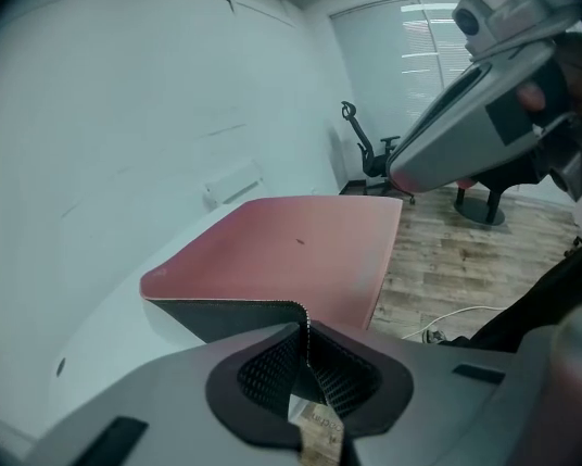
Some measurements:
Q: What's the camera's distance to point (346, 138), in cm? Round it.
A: Looks like 185 cm.
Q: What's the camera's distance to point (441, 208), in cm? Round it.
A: Looks like 126 cm.
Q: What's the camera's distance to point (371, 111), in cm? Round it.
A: Looks like 159 cm.
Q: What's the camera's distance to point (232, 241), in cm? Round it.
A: Looks like 32 cm.
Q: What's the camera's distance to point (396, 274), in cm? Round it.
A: Looks like 91 cm.
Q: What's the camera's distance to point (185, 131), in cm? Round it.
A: Looks like 60 cm.
